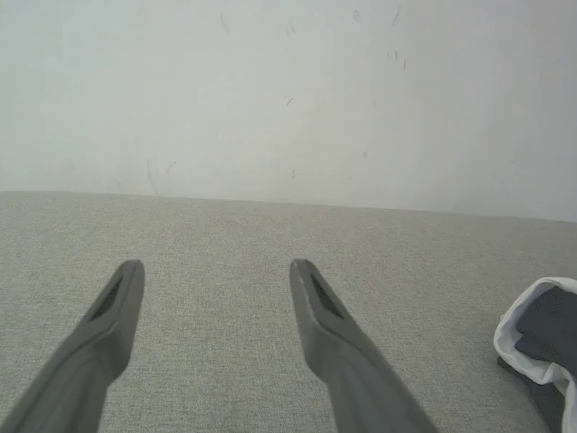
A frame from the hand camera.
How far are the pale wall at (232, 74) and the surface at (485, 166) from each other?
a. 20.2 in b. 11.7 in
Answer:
a
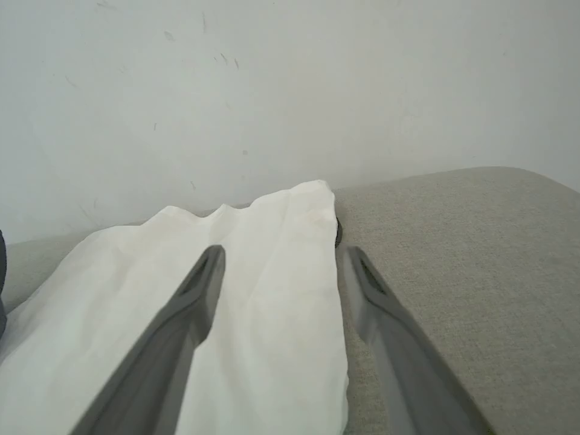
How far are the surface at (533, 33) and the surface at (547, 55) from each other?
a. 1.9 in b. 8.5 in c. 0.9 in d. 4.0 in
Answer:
a
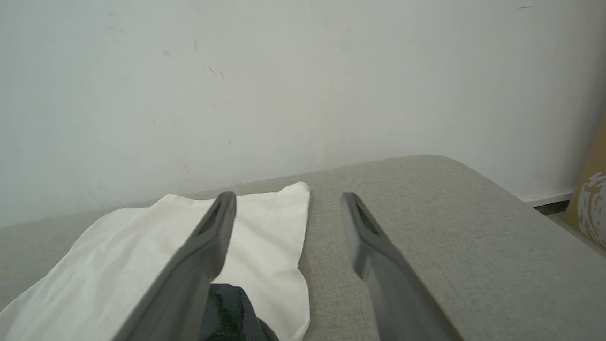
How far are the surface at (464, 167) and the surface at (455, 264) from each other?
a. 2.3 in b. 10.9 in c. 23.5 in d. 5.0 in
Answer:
b
